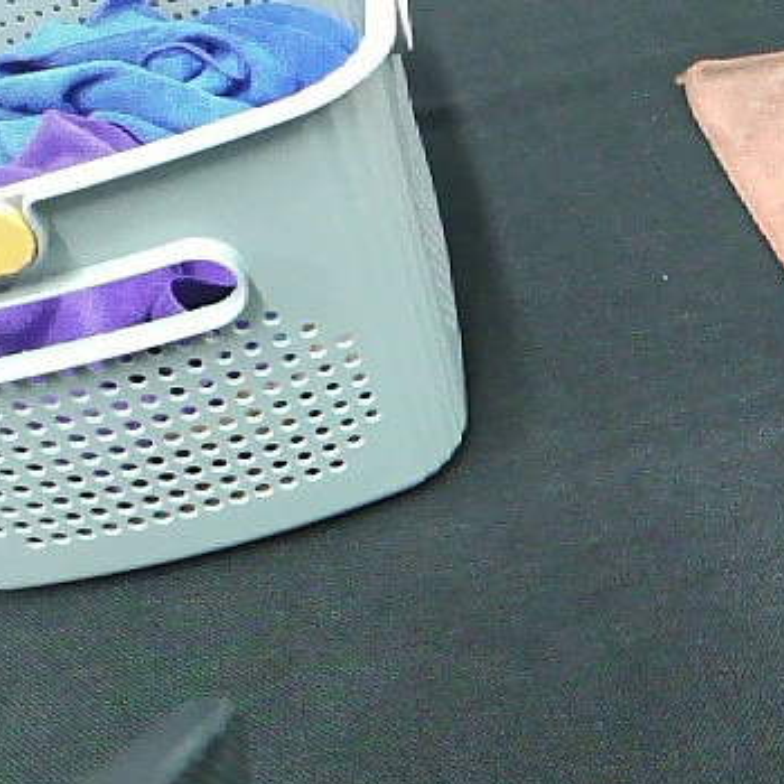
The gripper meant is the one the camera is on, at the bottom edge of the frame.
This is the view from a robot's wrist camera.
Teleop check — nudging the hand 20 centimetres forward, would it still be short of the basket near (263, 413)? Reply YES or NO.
YES
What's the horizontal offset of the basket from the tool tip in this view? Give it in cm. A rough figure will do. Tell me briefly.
Close to 10 centimetres left.
